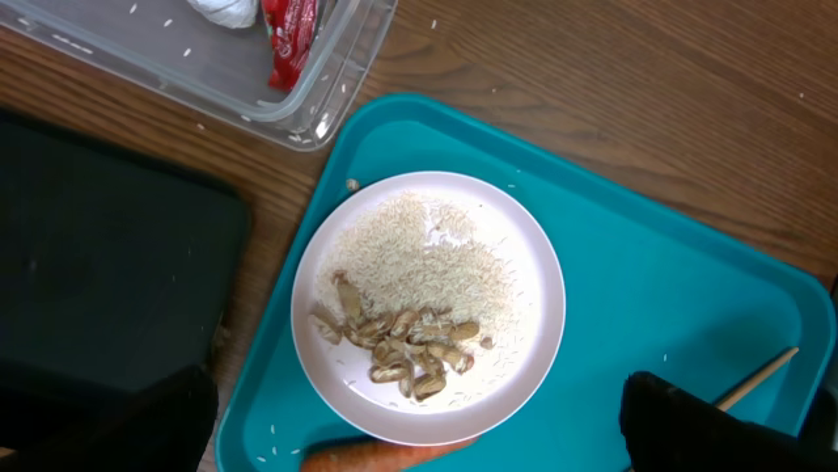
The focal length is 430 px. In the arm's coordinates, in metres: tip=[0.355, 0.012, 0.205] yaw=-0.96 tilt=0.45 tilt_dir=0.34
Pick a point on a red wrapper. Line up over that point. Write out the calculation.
Red wrapper: pixel (290, 50)
Where the gripper would land: (381, 279)
Gap right in the picture ≈ -0.057 m
Gap up in the picture ≈ 0.139 m
Picture right, in the arm's axes = (cos(yaw), sin(yaw)) = (cos(-0.96), sin(-0.96)) = (0.574, -0.819)
Picture up, in the arm's axes = (-sin(yaw), cos(yaw)) = (0.819, 0.574)
Move = gap right × picture right + gap up × picture up = -0.057 × (0.574, -0.819) + 0.139 × (0.819, 0.574) = (0.081, 0.126) m
Target = tip + move = (0.355, 0.012) + (0.081, 0.126) = (0.436, 0.138) m
Distance to move = √(0.081² + 0.126²) = 0.150 m
Lined up before the move (within 0.02 m)? 0.150 ≥ 0.02, so no
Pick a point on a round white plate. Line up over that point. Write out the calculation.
Round white plate: pixel (443, 421)
Where the gripper would land: (381, 279)
Gap right in the picture ≈ 0.044 m
Gap up in the picture ≈ -0.101 m
Picture right, in the arm's axes = (cos(yaw), sin(yaw)) = (cos(-0.96), sin(-0.96)) = (0.574, -0.819)
Picture up, in the arm's axes = (-sin(yaw), cos(yaw)) = (0.819, 0.574)
Move = gap right × picture right + gap up × picture up = 0.044 × (0.574, -0.819) + (-0.101) × (0.819, 0.574) = (-0.057, -0.094) m
Target = tip + move = (0.355, 0.012) + (-0.057, -0.094) = (0.298, -0.082) m
Distance to move = √((-0.057)² + (-0.094)²) = 0.110 m
Lined up before the move (within 0.02 m)? 0.110 ≥ 0.02, so no
